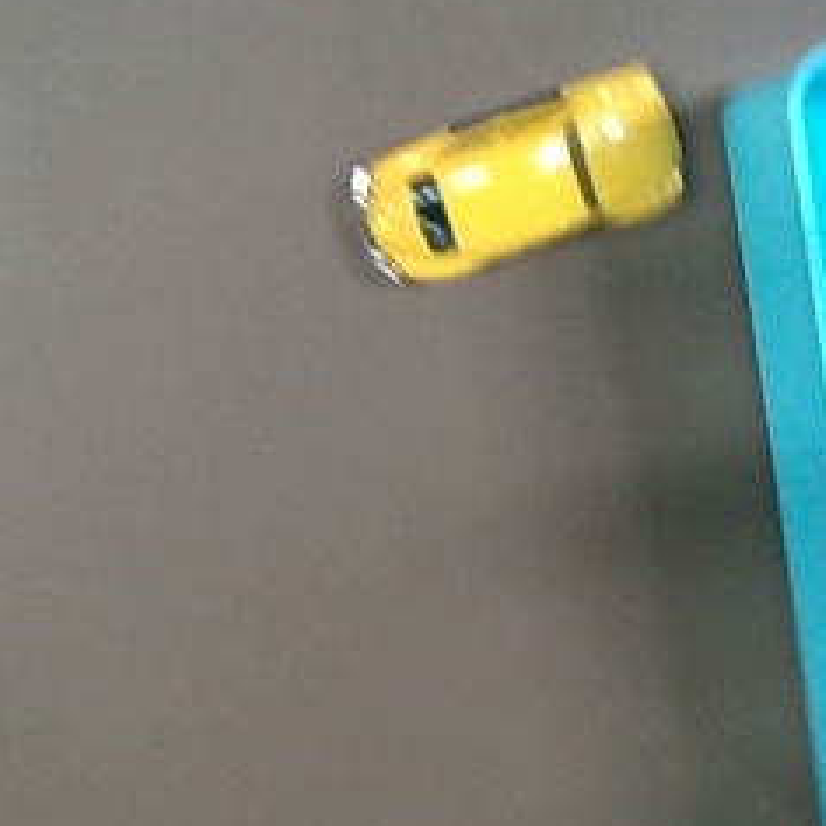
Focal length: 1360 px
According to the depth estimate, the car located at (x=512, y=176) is 17.0 inches from the camera.
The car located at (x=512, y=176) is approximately 1.8 inches in width.
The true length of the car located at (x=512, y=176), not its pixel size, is 4.1 inches.
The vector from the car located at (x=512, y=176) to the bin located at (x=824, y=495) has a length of 5.5 inches.
